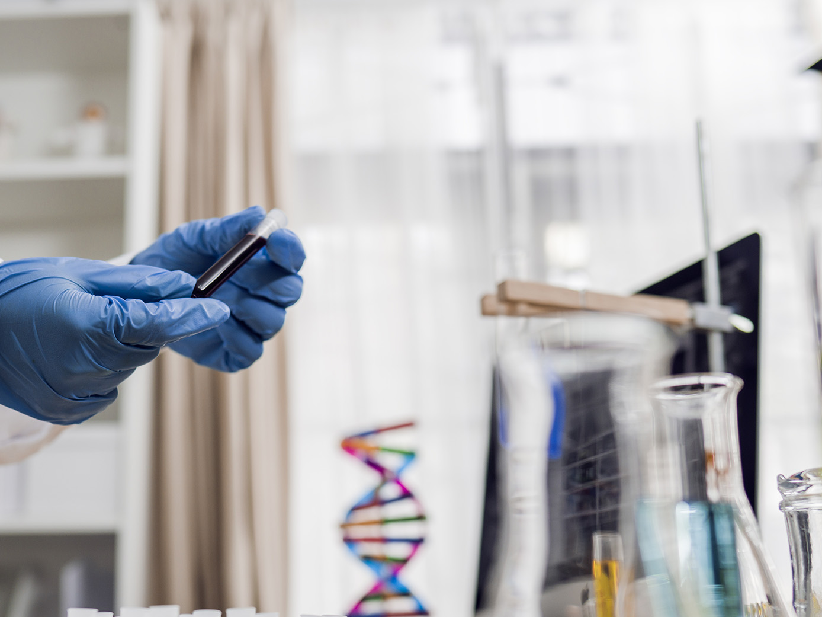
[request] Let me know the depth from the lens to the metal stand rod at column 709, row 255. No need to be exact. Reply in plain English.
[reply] The camera is separated from the metal stand rod at column 709, row 255 by 32 in.
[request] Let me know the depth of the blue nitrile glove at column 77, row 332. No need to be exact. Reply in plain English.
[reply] The camera is separated from the blue nitrile glove at column 77, row 332 by 28 in.
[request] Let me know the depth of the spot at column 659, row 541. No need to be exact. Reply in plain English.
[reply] The camera is separated from the spot at column 659, row 541 by 22 in.
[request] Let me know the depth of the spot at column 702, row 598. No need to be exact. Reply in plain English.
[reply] The camera is separated from the spot at column 702, row 598 by 22 in.
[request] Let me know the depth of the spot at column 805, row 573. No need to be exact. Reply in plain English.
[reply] The camera is separated from the spot at column 805, row 573 by 23 in.
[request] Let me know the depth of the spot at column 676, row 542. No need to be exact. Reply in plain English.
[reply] The camera is separated from the spot at column 676, row 542 by 22 in.
